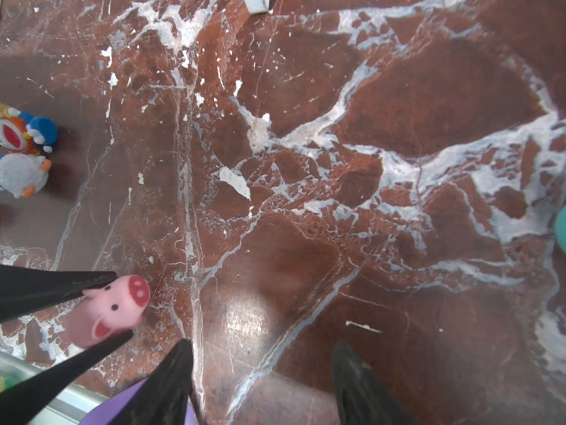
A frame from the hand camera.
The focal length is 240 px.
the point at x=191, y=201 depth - 15.5 cm
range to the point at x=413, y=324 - 12.6 cm
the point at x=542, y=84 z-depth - 12.5 cm
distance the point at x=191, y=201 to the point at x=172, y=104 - 6.9 cm
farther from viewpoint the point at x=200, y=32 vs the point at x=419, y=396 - The point at x=200, y=32
